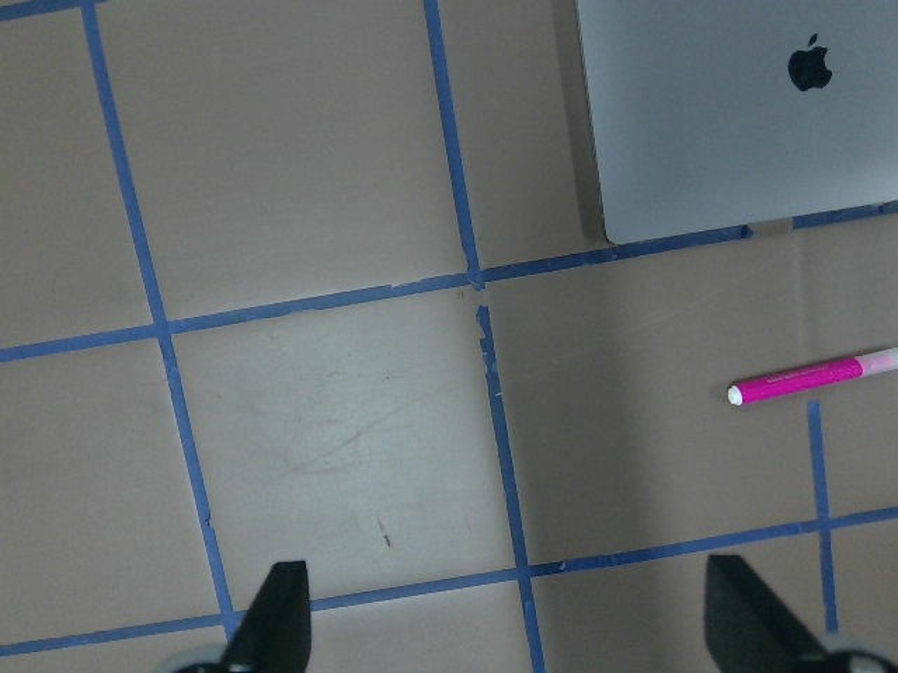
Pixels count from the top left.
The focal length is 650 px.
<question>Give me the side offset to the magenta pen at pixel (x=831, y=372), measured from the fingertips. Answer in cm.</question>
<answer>27 cm right.</answer>
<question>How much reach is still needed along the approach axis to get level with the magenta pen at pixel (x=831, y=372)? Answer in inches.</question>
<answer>13 in.</answer>
